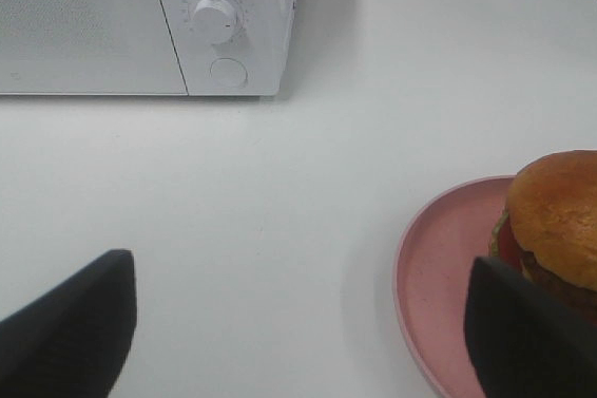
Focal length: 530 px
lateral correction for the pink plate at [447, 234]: right
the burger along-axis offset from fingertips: 133 millimetres
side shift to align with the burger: 136 millimetres to the right
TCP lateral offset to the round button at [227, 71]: 68 millimetres to the left
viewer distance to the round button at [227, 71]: 509 millimetres
